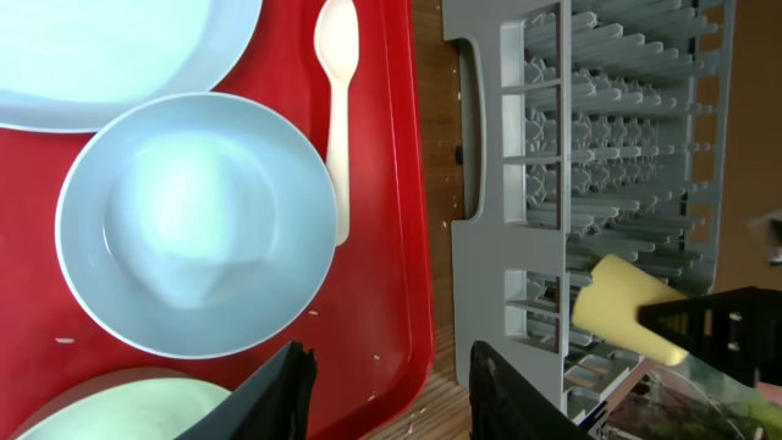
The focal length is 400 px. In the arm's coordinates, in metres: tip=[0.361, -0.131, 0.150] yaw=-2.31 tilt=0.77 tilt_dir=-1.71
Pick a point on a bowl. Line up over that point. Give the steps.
Bowl: pixel (196, 226)
Going straight down, the gripper lands at: (210, 267)
Error right in the image ≈ -0.007 m
Error up in the image ≈ 0.023 m
Image right, in the arm's axes = (cos(yaw), sin(yaw)) = (cos(-2.31), sin(-2.31)) = (-0.674, -0.739)
Image up, in the arm's axes = (-sin(yaw), cos(yaw)) = (0.739, -0.674)
Move = error right * image right + error up * image up = -0.007 * (-0.674, -0.739) + 0.023 * (0.739, -0.674) = (0.022, -0.010) m
Goal = tip + move = (0.361, -0.131) + (0.022, -0.010) = (0.383, -0.141) m
Length of the move = sqrt(0.022^2 + (-0.010)^2) = 0.024 m
Lined up already (within 0.02 m)? 0.024 >= 0.02, so no
